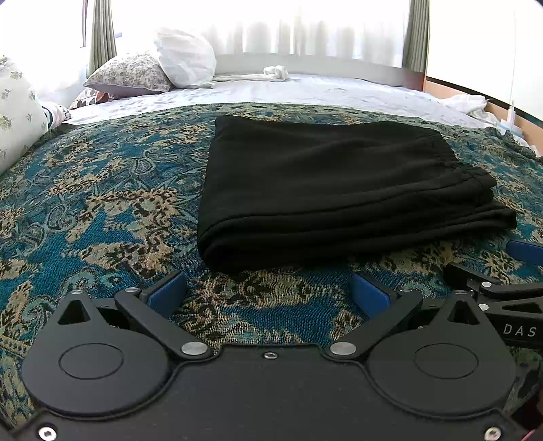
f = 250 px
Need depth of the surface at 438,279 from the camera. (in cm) 15.1 cm.
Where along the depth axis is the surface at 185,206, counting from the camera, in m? 0.213 m.
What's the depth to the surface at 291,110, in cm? 53.0 cm.
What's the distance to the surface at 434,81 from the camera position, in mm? 1238 mm.
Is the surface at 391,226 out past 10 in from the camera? No.
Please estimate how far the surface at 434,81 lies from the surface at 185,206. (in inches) 69.8 in.
